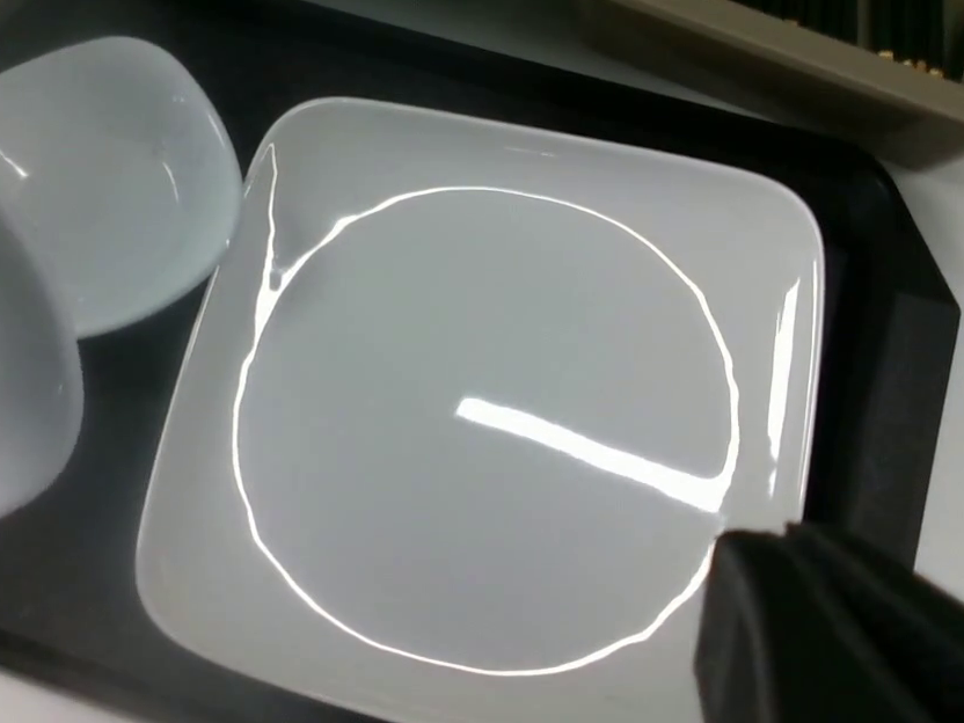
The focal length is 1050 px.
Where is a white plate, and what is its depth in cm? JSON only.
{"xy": [490, 411], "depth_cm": 41.7}
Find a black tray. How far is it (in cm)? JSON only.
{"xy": [21, 594], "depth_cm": 39.9}
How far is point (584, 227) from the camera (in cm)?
43.6
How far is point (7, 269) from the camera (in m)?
0.247
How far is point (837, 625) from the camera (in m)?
0.088
